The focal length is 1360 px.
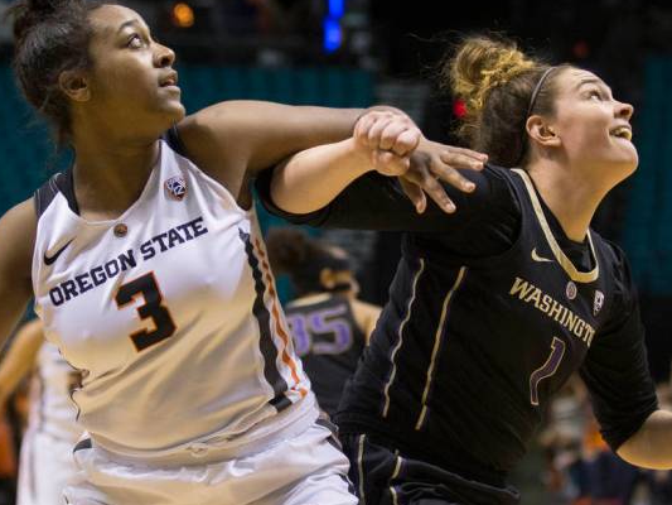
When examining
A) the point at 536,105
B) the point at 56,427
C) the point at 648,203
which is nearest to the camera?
the point at 536,105

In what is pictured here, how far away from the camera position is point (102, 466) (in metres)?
2.86

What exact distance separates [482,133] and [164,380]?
4.06 ft

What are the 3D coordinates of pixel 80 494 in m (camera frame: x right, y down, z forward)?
(-0.55, 0.52, 2.88)

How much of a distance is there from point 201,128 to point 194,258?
1.00 ft

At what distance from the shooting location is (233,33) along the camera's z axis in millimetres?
18136

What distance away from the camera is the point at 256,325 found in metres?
2.82

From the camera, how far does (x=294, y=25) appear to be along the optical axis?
18376mm

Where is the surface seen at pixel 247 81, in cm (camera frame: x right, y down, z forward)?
(-114, -221, 1750)

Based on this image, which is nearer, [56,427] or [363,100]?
[56,427]

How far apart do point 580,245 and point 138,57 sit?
116cm

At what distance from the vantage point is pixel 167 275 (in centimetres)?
275

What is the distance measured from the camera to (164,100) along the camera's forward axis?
2807mm

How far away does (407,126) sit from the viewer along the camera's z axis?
98.6 inches

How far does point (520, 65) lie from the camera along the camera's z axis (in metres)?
3.56

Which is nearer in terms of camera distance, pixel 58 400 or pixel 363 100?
pixel 58 400

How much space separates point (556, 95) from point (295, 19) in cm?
1531

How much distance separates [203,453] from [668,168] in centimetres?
1331

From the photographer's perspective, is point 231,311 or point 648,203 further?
point 648,203

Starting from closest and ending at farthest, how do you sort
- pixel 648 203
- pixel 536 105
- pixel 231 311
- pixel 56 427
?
pixel 231 311 → pixel 536 105 → pixel 56 427 → pixel 648 203

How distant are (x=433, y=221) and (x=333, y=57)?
50.2ft

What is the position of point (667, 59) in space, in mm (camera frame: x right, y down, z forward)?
(3956, -2295, 16298)

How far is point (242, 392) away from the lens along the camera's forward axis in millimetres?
2801
